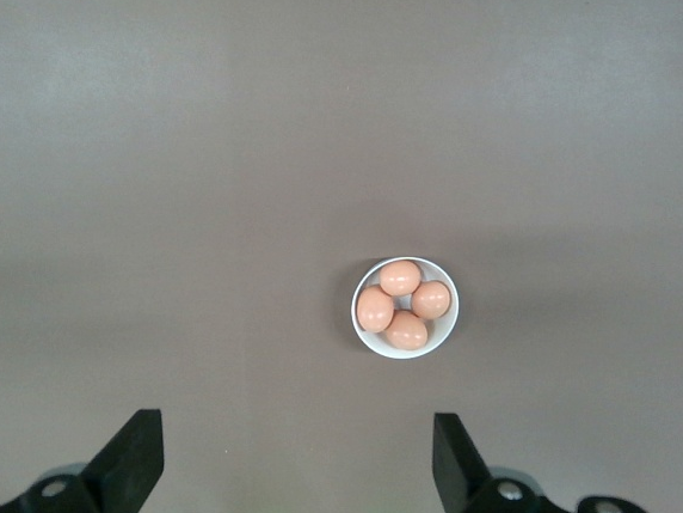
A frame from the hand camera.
Tell me the distance from the viewpoint to the bowl near <440, 329>. Answer in centimetres. -> 52.1 cm
Tell me the distance from the viewpoint to the brown egg near <407, 333>. Answer in centimetres. -> 50.6 cm
Compared to 7 cm, is the brown egg near <407, 333> wider? Yes or no? -> No
Let me check the distance from the brown egg near <407, 333> to the bowl near <440, 329>. Answer in centimetres. -> 4.2 cm
